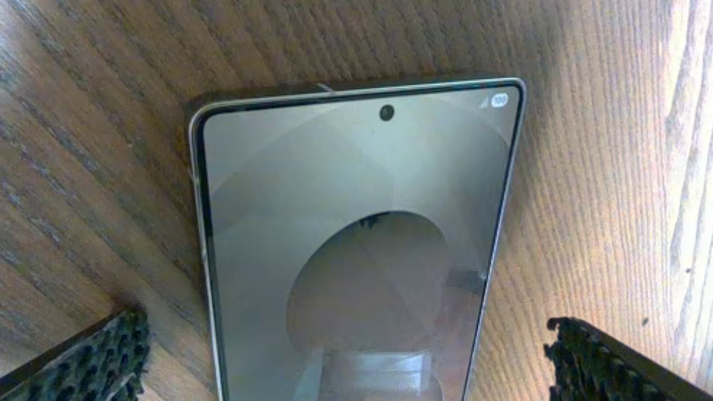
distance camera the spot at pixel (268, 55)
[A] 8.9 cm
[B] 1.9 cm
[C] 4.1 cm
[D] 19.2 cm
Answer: A
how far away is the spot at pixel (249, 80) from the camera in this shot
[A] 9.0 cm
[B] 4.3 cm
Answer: A
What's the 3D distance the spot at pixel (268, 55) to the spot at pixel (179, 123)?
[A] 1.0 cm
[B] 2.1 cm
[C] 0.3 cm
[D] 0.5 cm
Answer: B
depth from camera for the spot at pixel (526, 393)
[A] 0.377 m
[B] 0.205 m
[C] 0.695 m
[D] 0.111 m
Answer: B
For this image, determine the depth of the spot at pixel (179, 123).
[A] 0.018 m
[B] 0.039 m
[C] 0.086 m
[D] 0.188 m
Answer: C
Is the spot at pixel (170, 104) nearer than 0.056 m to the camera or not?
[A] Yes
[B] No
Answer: B
